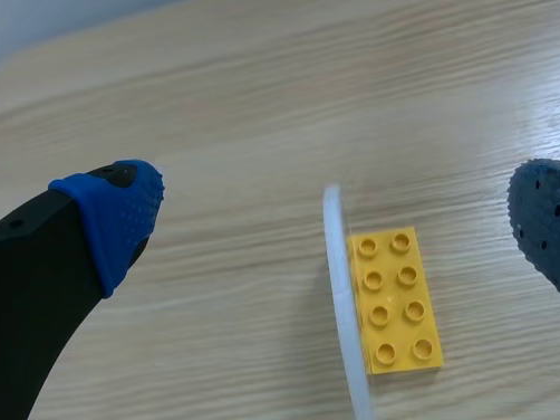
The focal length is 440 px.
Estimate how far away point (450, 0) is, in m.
0.31
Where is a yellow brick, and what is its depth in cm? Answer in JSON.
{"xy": [394, 299], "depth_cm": 20.3}
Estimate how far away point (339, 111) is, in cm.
29.1
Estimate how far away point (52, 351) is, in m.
0.08
